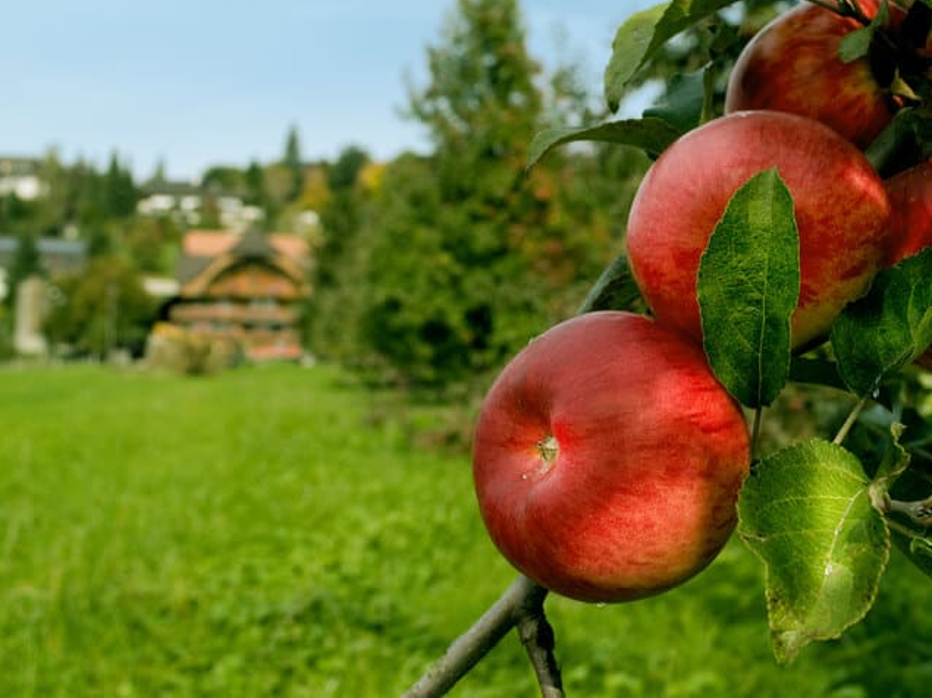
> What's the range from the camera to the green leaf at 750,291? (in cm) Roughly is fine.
41 centimeters
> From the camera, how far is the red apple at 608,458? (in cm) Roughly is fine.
41 centimeters
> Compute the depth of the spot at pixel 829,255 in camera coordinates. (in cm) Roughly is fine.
41 centimeters
